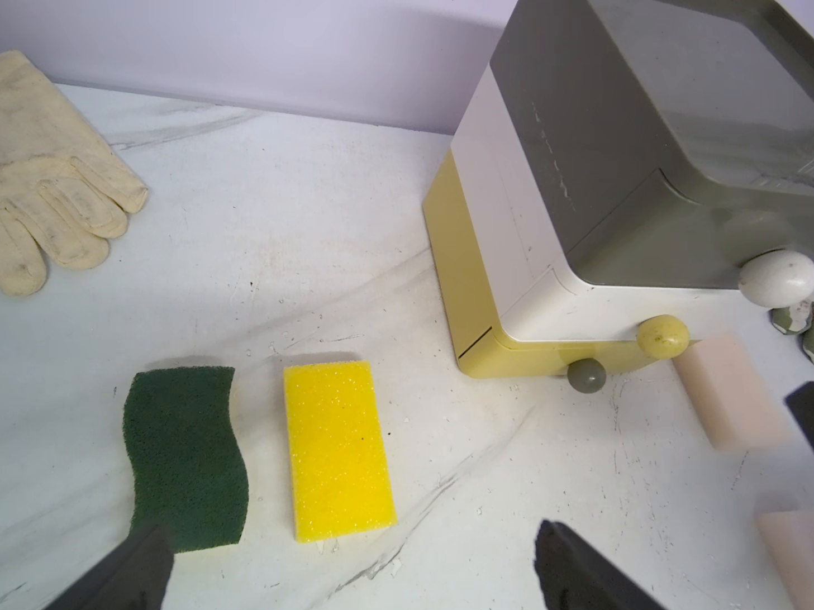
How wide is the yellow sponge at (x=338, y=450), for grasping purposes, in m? 0.068 m
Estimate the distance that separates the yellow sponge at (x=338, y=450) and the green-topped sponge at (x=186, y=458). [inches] 3.9 in
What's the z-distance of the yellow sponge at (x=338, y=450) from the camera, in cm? 27.1 cm
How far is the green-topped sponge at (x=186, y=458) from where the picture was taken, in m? 0.245 m
